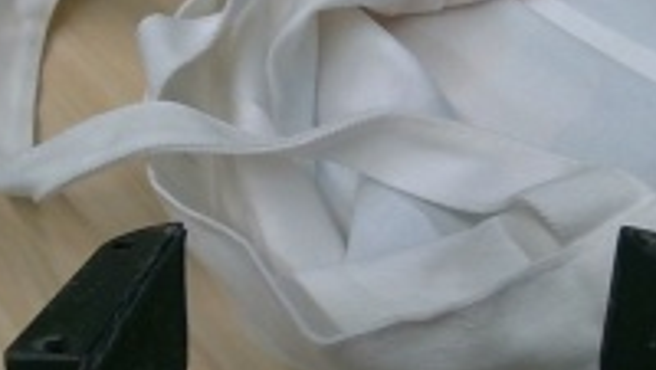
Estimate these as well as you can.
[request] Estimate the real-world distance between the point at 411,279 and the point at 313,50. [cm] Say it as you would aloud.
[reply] eleven centimetres
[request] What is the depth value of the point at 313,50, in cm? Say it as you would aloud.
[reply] twenty-four centimetres
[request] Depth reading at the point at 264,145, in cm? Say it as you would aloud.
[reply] nineteen centimetres
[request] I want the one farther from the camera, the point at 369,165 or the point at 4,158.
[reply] the point at 4,158
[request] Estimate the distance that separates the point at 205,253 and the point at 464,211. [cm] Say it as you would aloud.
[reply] seven centimetres
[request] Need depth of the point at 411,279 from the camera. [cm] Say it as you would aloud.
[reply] sixteen centimetres
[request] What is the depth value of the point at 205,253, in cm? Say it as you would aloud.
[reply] eighteen centimetres
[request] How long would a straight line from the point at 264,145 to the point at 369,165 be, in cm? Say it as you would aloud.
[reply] three centimetres
